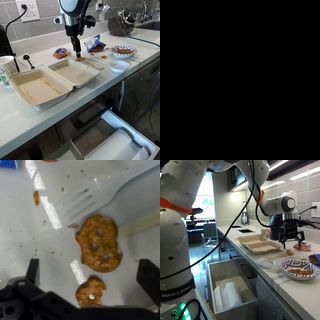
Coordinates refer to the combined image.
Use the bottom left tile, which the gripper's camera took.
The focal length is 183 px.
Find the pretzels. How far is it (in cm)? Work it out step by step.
Pixel: (91, 257)
Opposite edges: (93, 215), (103, 272)
Size in the image = √((103 - 93)² + (272 - 215)²) = 58 px
Real size ≈ 6.0 cm
Distance = focal length × real size / size in the image = 183 × 6.0 / 58 = 18.9 cm
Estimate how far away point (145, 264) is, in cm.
14.5
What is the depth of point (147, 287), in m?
0.143
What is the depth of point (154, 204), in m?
0.171
